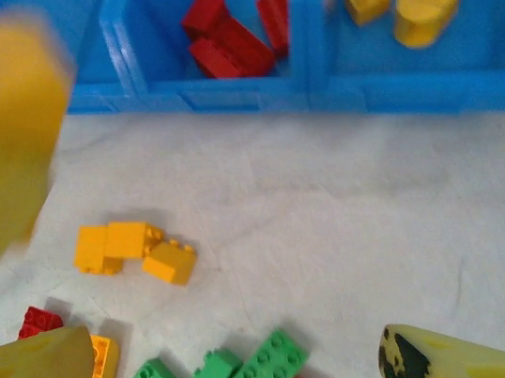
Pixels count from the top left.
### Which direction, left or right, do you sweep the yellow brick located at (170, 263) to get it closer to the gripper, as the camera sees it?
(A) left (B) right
B

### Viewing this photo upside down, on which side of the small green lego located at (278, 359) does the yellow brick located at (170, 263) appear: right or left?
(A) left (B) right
B

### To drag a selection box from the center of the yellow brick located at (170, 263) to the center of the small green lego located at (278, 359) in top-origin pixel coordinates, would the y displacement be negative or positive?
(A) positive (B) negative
A

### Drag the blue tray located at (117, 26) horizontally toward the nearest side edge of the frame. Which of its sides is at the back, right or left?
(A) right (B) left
A

